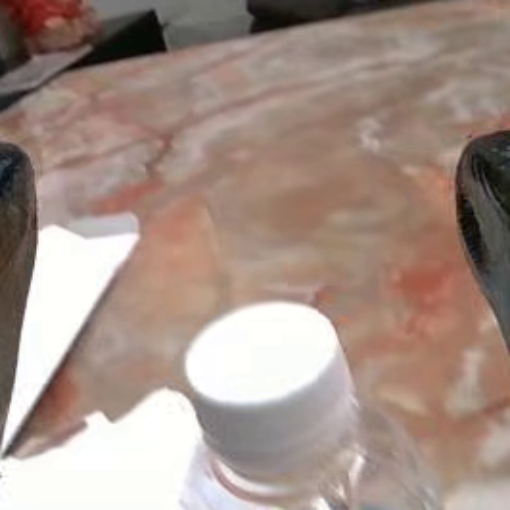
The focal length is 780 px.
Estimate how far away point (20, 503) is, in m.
0.281
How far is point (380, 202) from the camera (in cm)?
45.9
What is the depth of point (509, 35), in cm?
64.6
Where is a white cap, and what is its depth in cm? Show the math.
Pixel: (269, 374)
Opposite edges: (245, 307), (298, 469)
Apparent span = √((298 − 245)² + (469 − 307)²) = 170 px
Actual span ≈ 3.2 cm
Depth = focal length × actual span ÷ apparent span = 780 × 3.2 ÷ 170 = 14.7 cm
